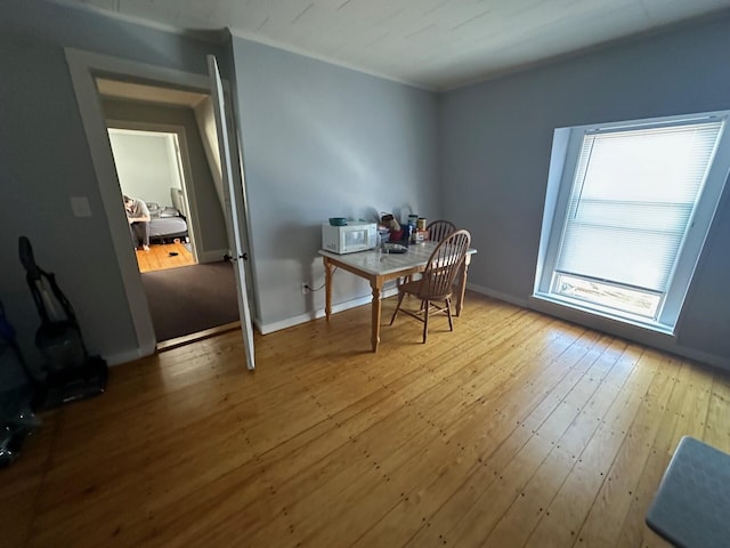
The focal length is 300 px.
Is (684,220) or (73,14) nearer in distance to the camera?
(73,14)

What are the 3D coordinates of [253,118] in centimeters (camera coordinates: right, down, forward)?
(-83, -117, 223)

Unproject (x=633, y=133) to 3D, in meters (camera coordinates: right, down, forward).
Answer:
(2.21, -1.16, 2.45)

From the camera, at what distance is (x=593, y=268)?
2859 mm

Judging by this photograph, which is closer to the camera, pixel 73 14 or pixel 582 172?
pixel 73 14

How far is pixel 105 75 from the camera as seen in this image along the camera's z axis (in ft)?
6.11

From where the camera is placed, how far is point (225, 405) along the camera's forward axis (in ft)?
5.98

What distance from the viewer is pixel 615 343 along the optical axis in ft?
8.34

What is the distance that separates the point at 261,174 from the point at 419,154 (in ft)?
6.18

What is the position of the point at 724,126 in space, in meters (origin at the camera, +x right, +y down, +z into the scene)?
(2.48, -1.02, 2.05)

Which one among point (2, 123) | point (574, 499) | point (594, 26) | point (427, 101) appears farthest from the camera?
point (427, 101)

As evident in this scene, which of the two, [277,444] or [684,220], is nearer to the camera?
[277,444]

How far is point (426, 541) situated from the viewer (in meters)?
1.16

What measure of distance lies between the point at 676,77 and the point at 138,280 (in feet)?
13.3

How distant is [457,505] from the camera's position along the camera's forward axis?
4.22 feet

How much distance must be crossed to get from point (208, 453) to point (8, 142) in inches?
79.6

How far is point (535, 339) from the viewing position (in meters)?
2.59

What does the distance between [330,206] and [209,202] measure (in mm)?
3056

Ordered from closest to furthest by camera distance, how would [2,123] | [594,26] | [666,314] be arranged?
1. [2,123]
2. [594,26]
3. [666,314]

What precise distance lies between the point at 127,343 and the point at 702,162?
4.45 meters

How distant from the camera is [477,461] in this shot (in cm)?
148

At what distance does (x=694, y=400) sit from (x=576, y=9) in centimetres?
252

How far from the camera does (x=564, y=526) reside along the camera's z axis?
1207mm
